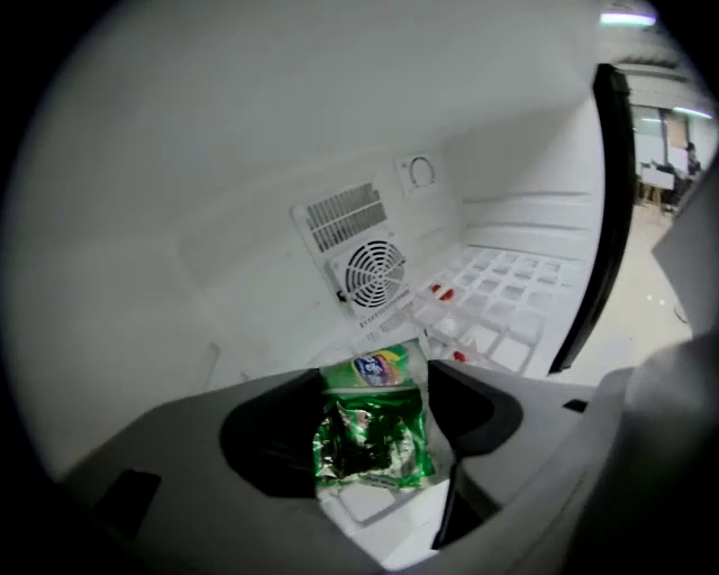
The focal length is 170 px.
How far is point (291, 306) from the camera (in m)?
0.153
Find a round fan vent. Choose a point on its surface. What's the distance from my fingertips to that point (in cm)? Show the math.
Where the fingertips would meet: at (380, 362), depth ≈ 11.0 cm
Round fan vent: at (375, 272), depth ≈ 18.9 cm
Ahead = object depth - fingertip depth = 18.9 - 11.0 = 7.9 cm
Right of the fingertips ≈ 0.0 cm
Down from the fingertips ≈ -6.8 cm
Total distance = √(ahead² + right² + down²) = √(7.9² + 0.0² + (-6.8)²) = 10.4 cm
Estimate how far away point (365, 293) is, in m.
0.188
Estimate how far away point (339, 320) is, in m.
0.182
